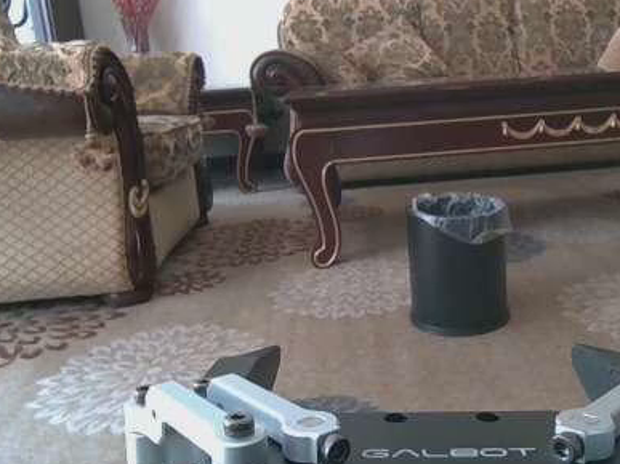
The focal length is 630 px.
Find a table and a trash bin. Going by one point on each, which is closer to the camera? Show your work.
Table: at (567, 117), depth ≈ 185.0 cm
Trash bin: at (458, 263), depth ≈ 131.0 cm
Comparison: 131.0 < 185.0
Closer: trash bin
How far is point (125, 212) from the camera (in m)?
1.60
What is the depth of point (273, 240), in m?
2.20
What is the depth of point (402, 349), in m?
1.31
